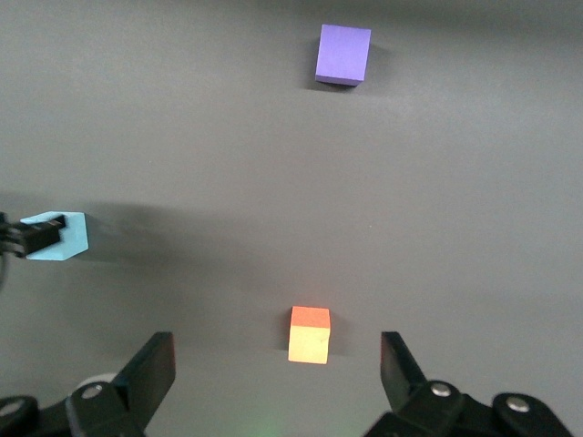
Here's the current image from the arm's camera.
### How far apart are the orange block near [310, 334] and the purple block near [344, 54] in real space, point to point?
Roughly 39.4cm in a straight line.

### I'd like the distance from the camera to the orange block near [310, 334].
It's roughly 53.2cm from the lens.

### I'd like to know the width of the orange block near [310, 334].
Best guess: 6.2cm.

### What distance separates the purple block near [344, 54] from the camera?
44.0cm or so.

